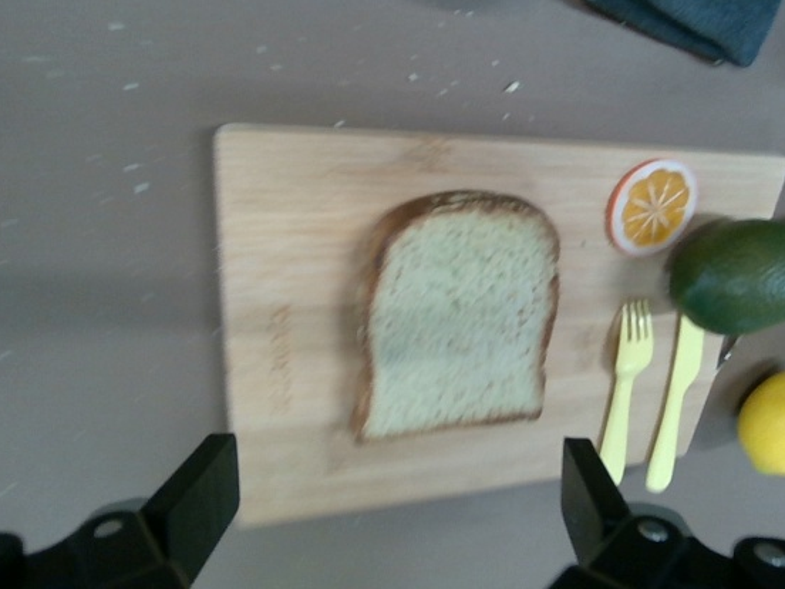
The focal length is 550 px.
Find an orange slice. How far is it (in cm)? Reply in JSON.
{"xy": [654, 201], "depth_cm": 31.2}
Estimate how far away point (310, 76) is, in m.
0.252
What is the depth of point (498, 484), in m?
0.377
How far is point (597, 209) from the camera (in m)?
0.309
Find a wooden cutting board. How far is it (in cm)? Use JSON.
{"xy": [303, 191], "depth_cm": 25.8}
